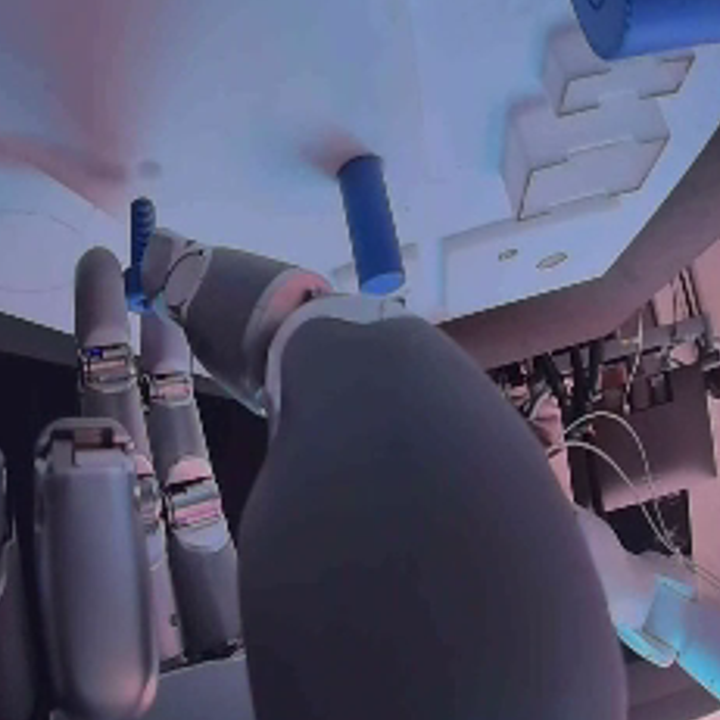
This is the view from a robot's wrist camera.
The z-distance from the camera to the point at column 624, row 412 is 144.3 cm.
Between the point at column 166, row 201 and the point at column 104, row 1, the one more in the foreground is the point at column 104, row 1.
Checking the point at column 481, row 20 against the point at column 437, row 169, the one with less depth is the point at column 481, row 20.
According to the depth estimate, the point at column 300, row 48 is 10.9 cm from the camera.
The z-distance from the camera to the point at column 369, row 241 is 13.7 cm.
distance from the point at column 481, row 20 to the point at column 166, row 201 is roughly 12.3 cm
